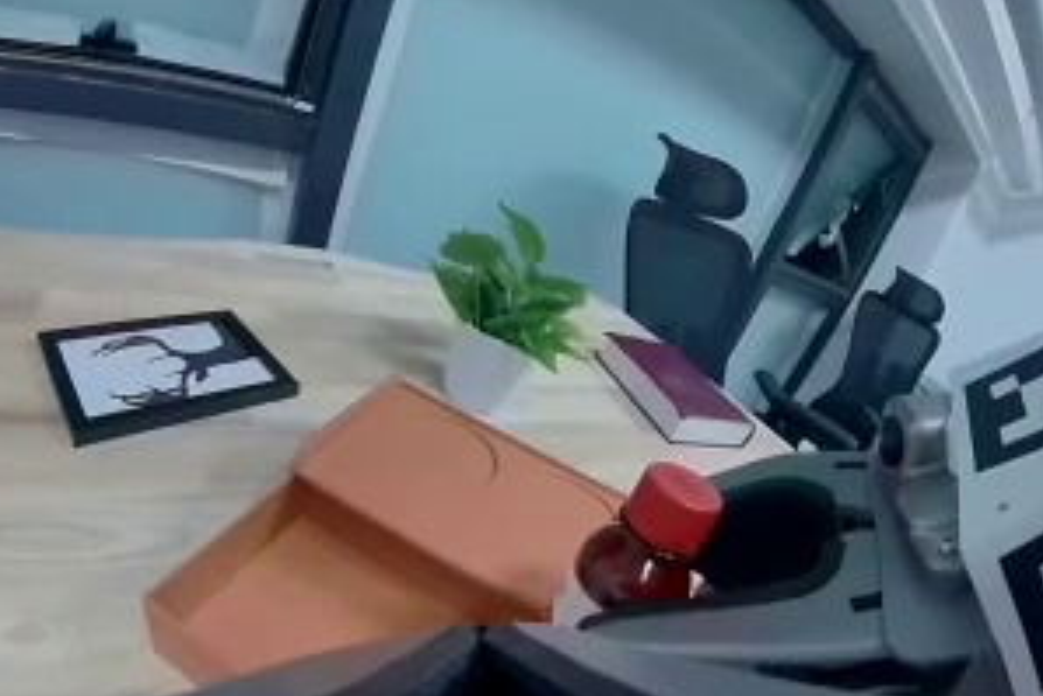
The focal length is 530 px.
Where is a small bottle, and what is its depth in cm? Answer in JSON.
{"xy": [638, 557], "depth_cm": 17.5}
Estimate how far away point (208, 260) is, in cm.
67.8
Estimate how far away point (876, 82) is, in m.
1.55
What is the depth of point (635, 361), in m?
0.75
